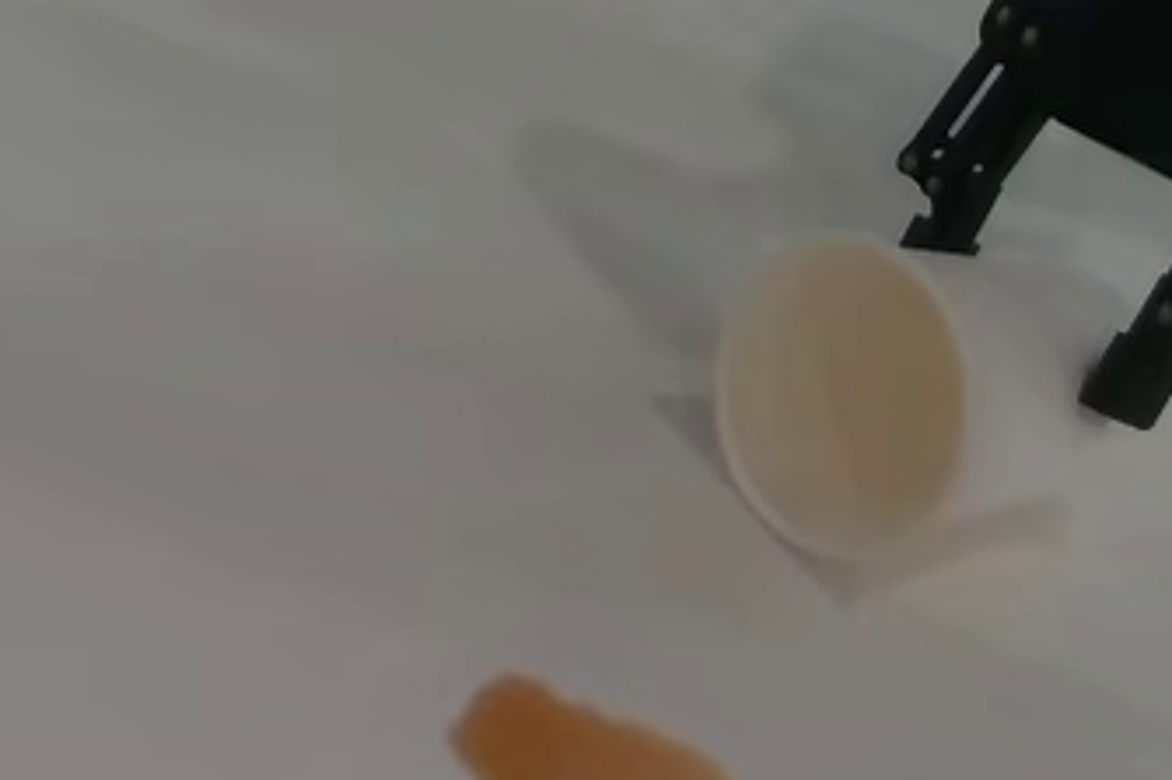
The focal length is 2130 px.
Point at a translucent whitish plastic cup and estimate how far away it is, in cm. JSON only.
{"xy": [897, 417], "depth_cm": 47.5}
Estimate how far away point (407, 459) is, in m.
0.474
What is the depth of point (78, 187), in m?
0.537
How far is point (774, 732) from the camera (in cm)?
42.8
